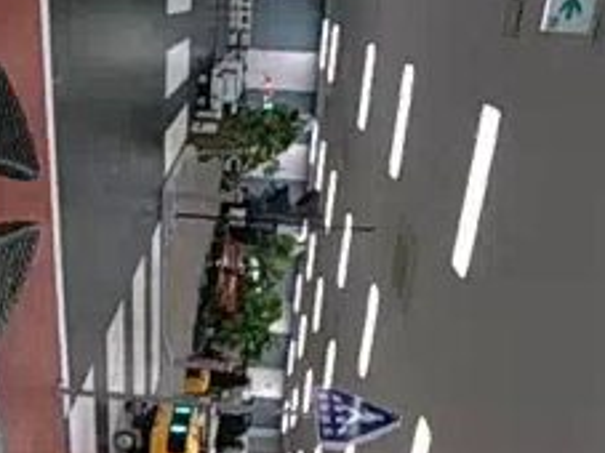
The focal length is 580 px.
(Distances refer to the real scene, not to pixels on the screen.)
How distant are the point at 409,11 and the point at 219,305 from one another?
6.899 metres

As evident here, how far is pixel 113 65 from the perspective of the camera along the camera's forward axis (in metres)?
4.128

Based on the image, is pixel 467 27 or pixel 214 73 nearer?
pixel 467 27

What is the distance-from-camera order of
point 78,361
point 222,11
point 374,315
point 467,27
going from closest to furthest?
point 78,361 < point 467,27 < point 374,315 < point 222,11

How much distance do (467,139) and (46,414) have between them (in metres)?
3.543

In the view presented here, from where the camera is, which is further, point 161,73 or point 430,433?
point 161,73

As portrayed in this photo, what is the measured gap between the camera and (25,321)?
290.1 cm

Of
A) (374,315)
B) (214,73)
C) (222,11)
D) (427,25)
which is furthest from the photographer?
(222,11)

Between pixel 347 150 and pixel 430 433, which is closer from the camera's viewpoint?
pixel 430 433

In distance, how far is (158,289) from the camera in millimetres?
6633

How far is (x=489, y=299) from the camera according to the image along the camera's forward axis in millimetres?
4042

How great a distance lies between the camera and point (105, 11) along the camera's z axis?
381.3 cm

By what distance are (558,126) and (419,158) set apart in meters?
2.611

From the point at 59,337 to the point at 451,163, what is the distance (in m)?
3.310

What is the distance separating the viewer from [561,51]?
10.687 ft

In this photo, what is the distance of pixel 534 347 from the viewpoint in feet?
11.132

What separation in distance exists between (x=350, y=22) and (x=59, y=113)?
826.3 cm

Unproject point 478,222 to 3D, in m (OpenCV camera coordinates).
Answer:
(1.233, -0.034, 4.290)

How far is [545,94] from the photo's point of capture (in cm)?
343.2

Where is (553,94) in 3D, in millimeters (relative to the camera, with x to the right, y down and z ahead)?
(1372, -735, 3342)

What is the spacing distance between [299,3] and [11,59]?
12415mm

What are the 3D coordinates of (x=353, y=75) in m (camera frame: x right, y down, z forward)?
(0.833, -2.565, 9.877)

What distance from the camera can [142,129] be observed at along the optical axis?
17.300ft
